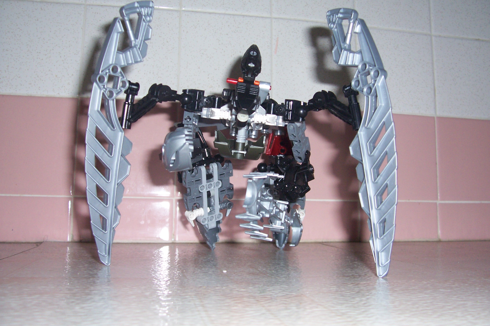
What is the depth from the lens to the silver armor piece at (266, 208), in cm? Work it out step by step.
Edges: (278, 173), (278, 247)
Actual size across the view ≈ 7.0 cm
Apparent size = 247 - 173 = 74 px
Focal length ≈ 460 px
Distance from the camera = focal length * actual size / apparent size = 460 * 7.0 / 74 = 43.5 cm
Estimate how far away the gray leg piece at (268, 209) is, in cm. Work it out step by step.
Edges: (277, 173), (278, 247)
Actual size across the view ≈ 7.0 cm
Apparent size = sqrt((278 - 277)^2 + (247 - 173)^2) = 74 px
Distance from the camera = focal length * actual size / apparent size = 460 * 7.0 / 74 = 43.5 cm
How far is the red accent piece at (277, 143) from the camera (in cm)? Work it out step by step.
Edges: (285, 127), (285, 155)
Actual size across the view ≈ 2.8 cm
Apparent size = 155 - 127 = 28 px
Distance from the camera = focal length * actual size / apparent size = 460 * 2.8 / 28 = 46.0 cm
